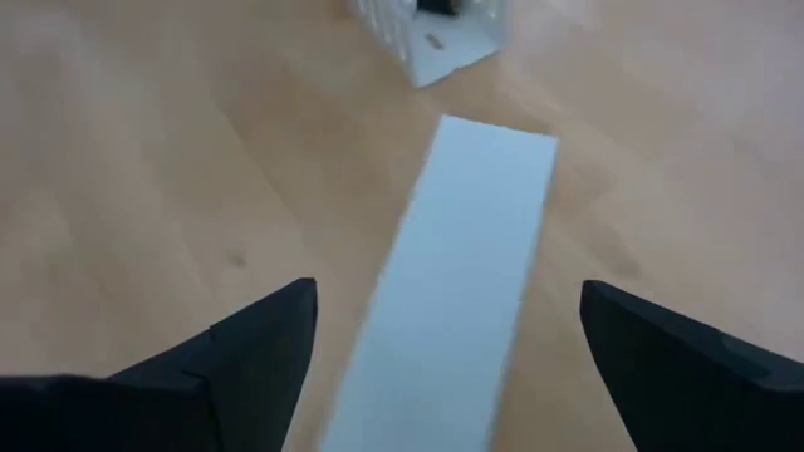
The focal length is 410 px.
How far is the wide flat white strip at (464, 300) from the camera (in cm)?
15.7
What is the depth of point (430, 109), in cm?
20.4
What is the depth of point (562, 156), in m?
0.184
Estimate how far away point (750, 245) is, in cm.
15.7
